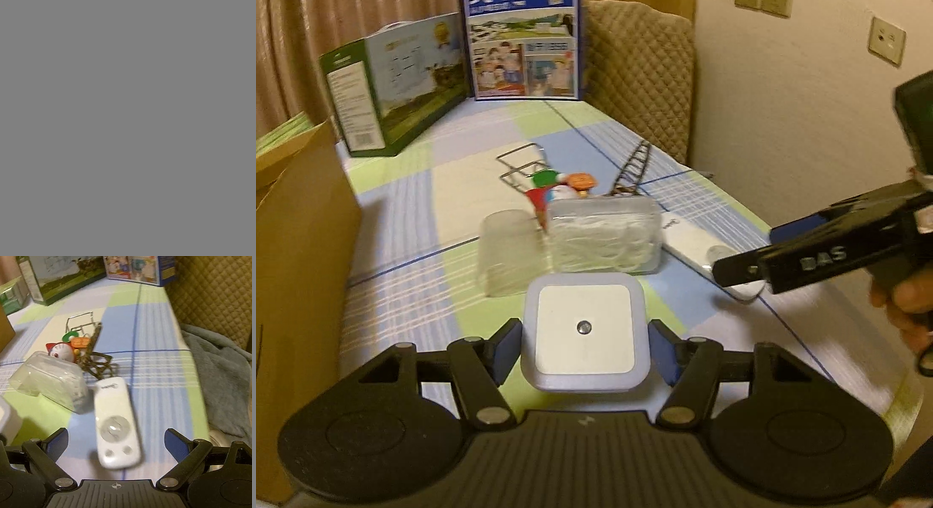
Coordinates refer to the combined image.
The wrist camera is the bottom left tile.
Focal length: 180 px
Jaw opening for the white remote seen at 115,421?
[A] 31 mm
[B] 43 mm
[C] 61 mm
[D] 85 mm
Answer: B
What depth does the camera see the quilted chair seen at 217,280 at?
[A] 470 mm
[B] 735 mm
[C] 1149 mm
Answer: A
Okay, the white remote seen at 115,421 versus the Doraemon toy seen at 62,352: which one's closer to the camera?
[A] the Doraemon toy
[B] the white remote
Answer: B
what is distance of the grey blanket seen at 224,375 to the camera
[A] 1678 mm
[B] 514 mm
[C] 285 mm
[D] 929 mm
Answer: B
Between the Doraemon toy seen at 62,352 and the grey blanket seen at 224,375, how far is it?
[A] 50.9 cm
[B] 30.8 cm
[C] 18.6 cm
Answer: A
